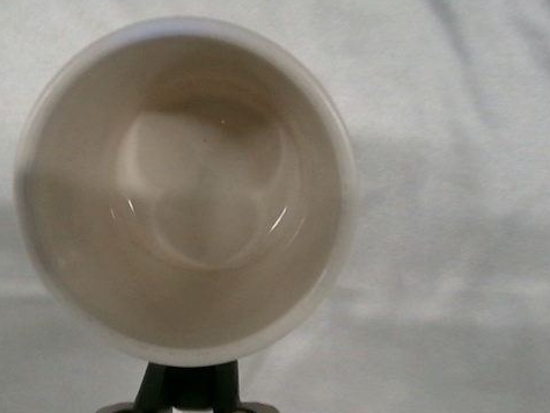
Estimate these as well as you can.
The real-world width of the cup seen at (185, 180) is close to 3.8 inches.
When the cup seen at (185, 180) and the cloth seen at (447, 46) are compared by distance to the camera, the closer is the cup.
